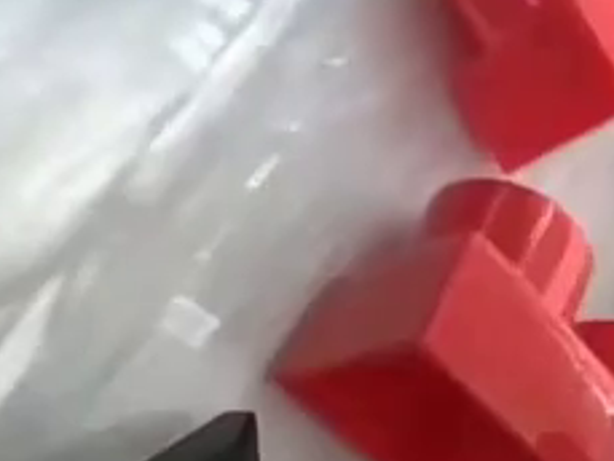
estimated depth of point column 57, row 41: 121 mm
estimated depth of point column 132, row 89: 125 mm
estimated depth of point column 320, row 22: 142 mm
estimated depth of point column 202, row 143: 128 mm
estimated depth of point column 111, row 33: 125 mm
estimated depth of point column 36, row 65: 119 mm
